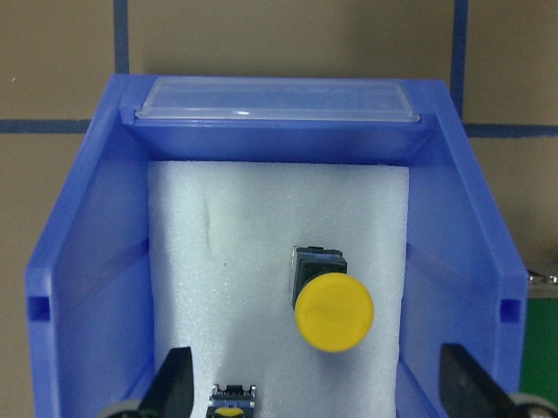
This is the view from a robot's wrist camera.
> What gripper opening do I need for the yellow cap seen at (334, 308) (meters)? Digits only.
0.039
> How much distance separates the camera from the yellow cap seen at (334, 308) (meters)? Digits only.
0.195
